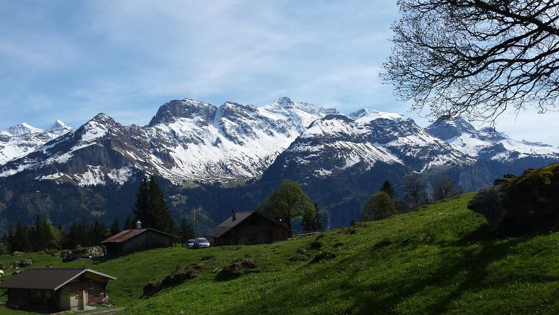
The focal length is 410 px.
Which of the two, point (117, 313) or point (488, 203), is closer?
point (488, 203)

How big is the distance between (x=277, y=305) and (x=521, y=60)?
50.7 feet

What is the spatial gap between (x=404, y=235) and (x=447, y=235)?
3.42 meters

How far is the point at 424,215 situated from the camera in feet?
133

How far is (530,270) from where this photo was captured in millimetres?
15391

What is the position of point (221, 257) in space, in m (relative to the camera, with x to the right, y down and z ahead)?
(-6.92, 11.86, 48.53)

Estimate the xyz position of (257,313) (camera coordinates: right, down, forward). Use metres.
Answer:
(-1.07, 7.73, 20.22)

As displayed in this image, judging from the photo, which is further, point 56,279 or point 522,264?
point 56,279

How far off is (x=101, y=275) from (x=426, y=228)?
51.5 meters

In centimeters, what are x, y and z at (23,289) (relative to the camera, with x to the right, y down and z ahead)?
(-3777, 1947, 6019)

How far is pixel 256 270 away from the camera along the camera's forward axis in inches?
1379

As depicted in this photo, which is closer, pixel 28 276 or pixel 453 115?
pixel 453 115

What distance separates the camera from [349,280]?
67.7 feet

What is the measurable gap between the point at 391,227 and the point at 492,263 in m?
21.3

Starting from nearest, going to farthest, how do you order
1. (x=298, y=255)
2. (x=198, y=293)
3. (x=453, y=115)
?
(x=453, y=115) < (x=198, y=293) < (x=298, y=255)

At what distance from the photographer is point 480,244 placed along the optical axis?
774 inches

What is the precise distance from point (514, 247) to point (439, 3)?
10917mm

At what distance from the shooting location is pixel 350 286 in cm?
1961

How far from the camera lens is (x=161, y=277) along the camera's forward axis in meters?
58.6

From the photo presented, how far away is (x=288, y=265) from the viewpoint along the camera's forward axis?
34844 millimetres

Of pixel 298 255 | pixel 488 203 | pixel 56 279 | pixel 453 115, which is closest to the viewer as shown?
pixel 453 115

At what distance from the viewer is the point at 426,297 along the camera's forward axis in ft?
51.5

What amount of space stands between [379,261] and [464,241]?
4.51 m
